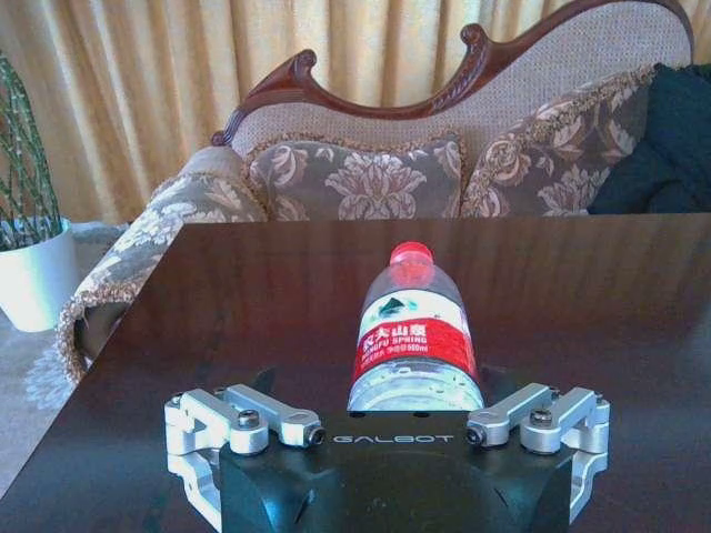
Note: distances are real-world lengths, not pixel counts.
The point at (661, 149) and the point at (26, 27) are 2.32 meters apart.
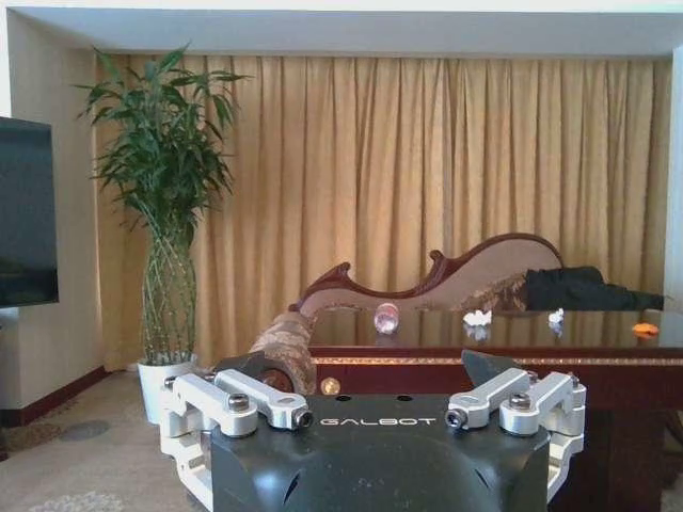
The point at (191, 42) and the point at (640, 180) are 3.31 meters apart.
